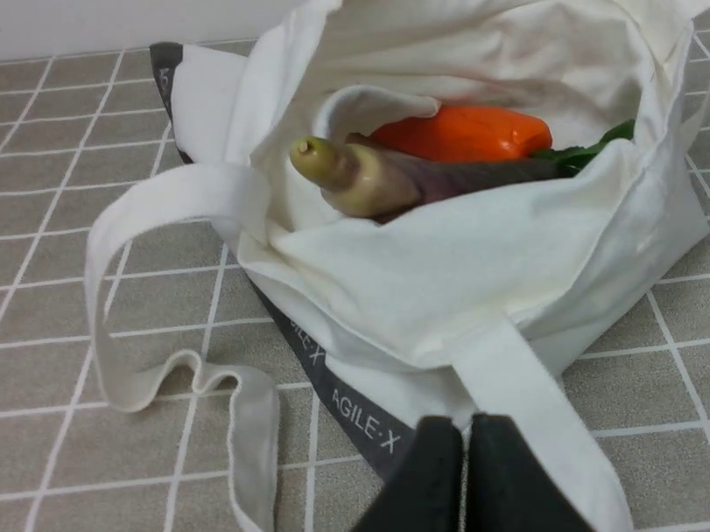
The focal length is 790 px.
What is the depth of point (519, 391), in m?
0.241
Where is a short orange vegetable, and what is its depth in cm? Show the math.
Location: (474, 133)
Edge pixels: (372, 133), (550, 133)
Apparent size = 550 - 372 = 178 px
Real size ~ 8.6 cm
Distance from the camera = focal length * real size / apparent size = 790 * 8.6 / 178 = 38.2 cm
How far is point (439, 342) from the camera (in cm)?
26.1
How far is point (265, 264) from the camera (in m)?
0.271
